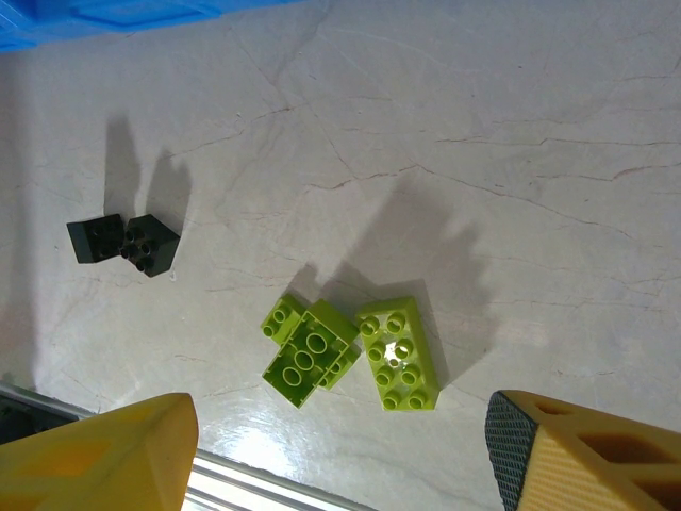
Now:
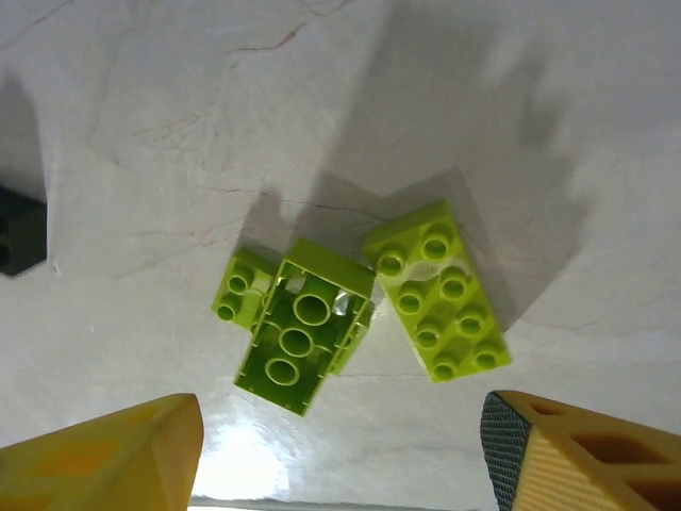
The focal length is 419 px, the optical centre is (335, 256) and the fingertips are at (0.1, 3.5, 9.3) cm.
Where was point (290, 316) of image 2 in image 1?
[303, 343]
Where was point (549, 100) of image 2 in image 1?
[479, 256]
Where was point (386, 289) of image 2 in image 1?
[364, 342]
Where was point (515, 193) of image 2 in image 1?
[455, 303]
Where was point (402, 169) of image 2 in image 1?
[390, 273]
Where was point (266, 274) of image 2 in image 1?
[297, 314]
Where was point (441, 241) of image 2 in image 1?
[397, 322]
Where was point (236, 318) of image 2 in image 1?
[273, 336]
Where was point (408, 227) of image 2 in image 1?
[382, 309]
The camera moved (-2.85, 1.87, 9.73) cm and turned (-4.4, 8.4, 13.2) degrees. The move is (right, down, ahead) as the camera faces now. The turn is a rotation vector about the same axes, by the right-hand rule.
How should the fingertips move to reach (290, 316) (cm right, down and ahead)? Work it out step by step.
Match in image 1: (303, 343)
Lens distortion: small
With the camera's turn undone = (303, 343) rotated by (4.4, -8.4, -13.2) degrees = (259, 324)
Disparity in x = 259 - 290 = -31 px
Pixels from centre = 259 - 335 = -76 px
Depth = (focal length * move right - pixels from centre * move ahead) / disparity = (419 * (-2.85) - (-76) * 9.73) / (-31) = (-1194.15 - (-739.48)) / (-31) = -454.67 / (-31) = 14.7 cm
Right of the camera = (x - centre x) * depth / focal length = (290 - 335) * 14.7 / 419 = -1.6 cm
Down from the camera = (y - centre y) * depth / focal length = (316 - 256) * 14.7 / 419 = 2.1 cm
From the fingertips = (right, down, depth) - fingertips = (-1.6, 2.1, 14.7) - (0.1, 3.5, 9.3) = (-1.7, -1.4, 5.4) cm
Is that point where the fingertips would close? no
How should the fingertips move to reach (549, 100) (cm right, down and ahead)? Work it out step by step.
Match in image 1: (479, 256)
Lens distortion: small
With the camera's turn undone = (479, 256) rotated by (4.4, -8.4, -13.2) degrees = (407, 200)
Disparity in x = 407 - 549 = -142 px
Pixels from centre = 407 - 335 = 72 px
Depth = (focal length * move right - pixels from centre * move ahead) / disparity = (419 * (-2.85) - 72 * 9.73) / (-142) = (-1194.15 - 700.56) / (-142) = -1894.71 / (-142) = 13.3 cm
Right of the camera = (x - centre x) * depth / focal length = (549 - 335) * 13.3 / 419 = 6.8 cm
Down from the camera = (y - centre y) * depth / focal length = (100 - 256) * 13.3 / 419 = -5.0 cm
From the fingertips = (right, down, depth) - fingertips = (6.8, -5.0, 13.3) - (0.1, 3.5, 9.3) = (6.7, -8.5, 4.0) cm
Is that point where the fingertips would close? no
